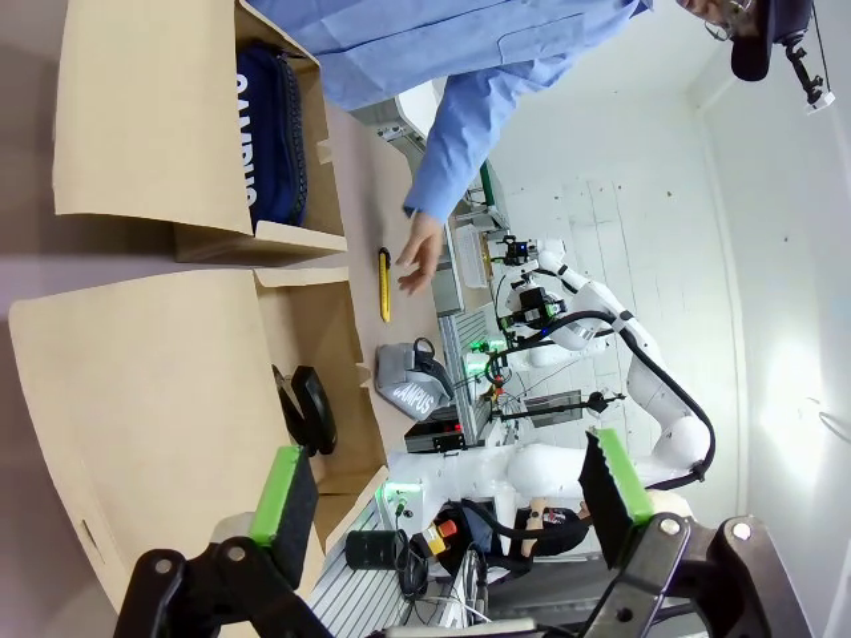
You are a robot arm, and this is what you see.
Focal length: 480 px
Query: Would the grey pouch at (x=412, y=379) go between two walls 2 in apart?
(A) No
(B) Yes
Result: (A) No
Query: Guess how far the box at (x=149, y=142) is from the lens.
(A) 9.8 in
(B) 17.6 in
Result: (A) 9.8 in
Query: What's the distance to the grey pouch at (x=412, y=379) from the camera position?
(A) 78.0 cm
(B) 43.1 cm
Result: (A) 78.0 cm
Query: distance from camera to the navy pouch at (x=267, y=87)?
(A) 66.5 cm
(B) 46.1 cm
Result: (B) 46.1 cm
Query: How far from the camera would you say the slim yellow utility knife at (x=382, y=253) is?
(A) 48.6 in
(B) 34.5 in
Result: (B) 34.5 in
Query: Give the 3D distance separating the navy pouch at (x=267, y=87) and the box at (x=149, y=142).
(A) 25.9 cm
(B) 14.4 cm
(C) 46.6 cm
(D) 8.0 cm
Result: (A) 25.9 cm
